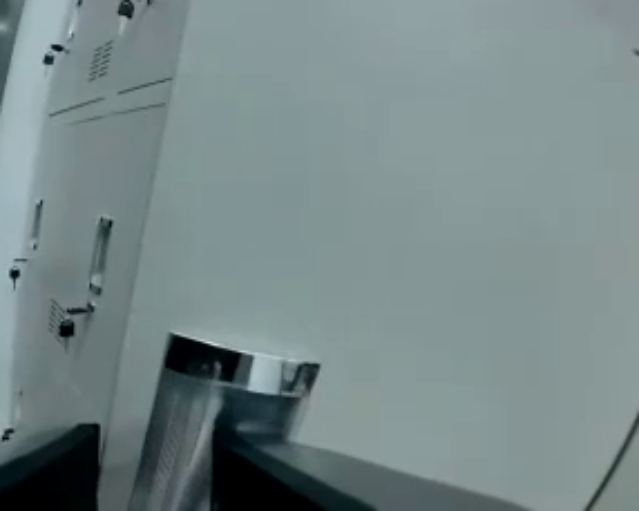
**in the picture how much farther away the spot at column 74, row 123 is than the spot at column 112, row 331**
8.8 centimetres

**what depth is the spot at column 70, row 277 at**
41.6 centimetres

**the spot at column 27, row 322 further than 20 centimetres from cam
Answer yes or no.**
yes

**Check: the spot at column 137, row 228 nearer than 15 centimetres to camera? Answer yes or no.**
no

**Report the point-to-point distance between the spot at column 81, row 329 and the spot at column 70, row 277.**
9.0 centimetres

